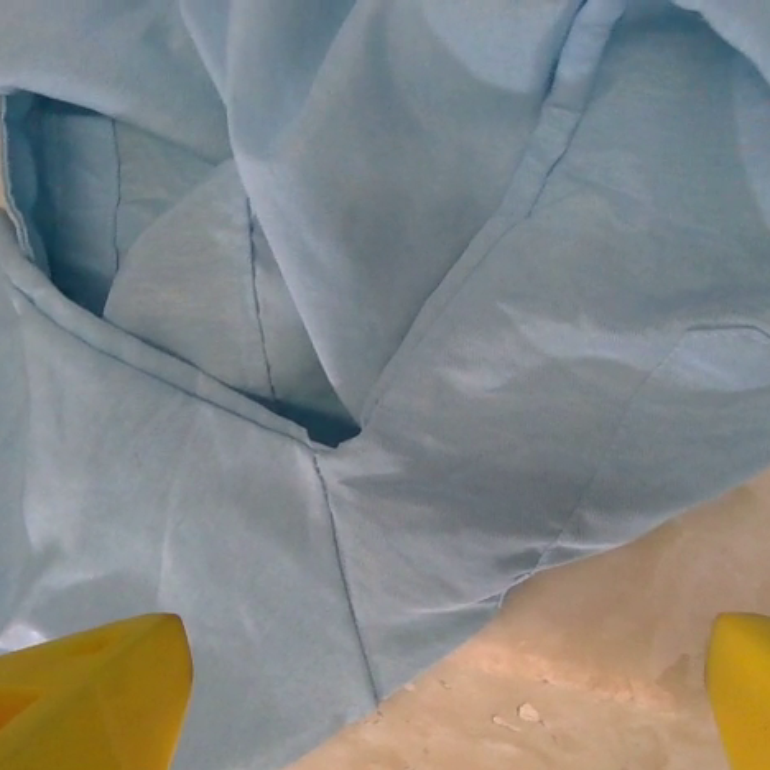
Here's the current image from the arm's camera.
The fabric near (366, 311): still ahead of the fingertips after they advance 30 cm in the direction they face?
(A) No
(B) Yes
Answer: A
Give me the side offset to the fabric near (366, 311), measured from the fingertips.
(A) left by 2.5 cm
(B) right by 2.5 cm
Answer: A
